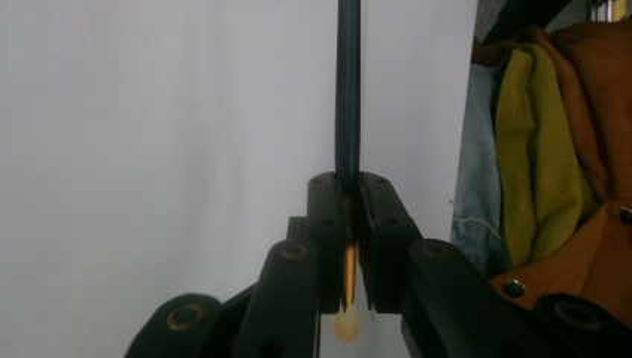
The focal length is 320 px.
Seen from the camera, of point (230, 139) and point (552, 200) the further one is point (552, 200).
In camera coordinates, point (522, 15) has a depth of 0.401 m.
Of point (576, 90) and point (111, 149), the one farther from the camera is point (576, 90).
